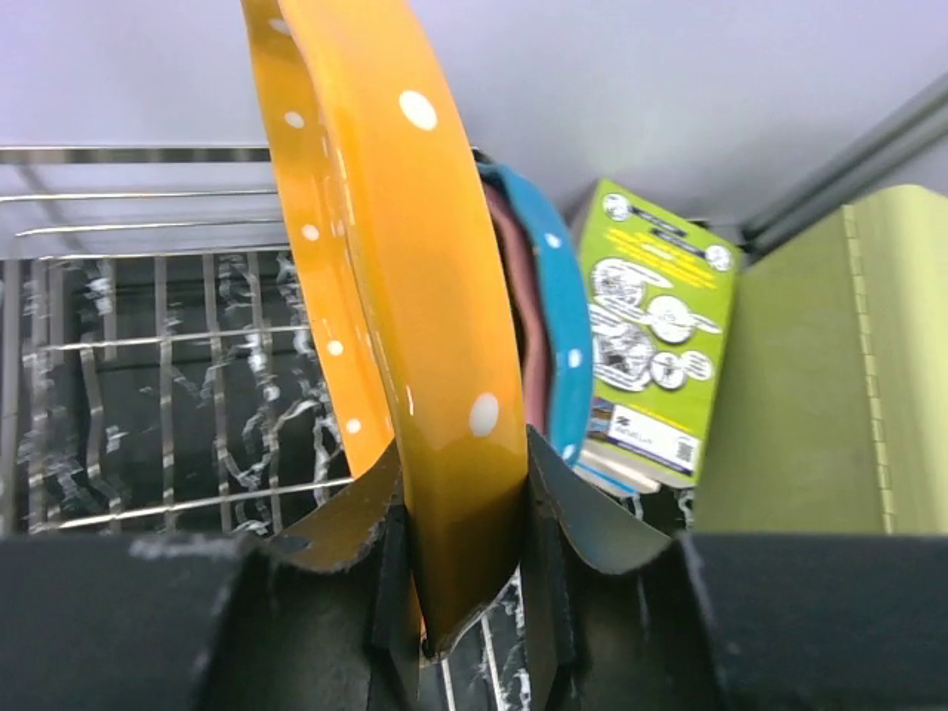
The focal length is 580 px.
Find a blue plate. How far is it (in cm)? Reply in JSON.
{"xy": [554, 258], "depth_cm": 24.8}
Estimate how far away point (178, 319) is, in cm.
40.2
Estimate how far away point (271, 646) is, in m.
0.045
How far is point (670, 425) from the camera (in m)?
0.397
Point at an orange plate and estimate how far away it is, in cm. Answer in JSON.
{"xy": [396, 177], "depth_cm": 8.8}
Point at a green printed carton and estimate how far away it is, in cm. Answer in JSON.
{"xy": [659, 274], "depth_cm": 42.9}
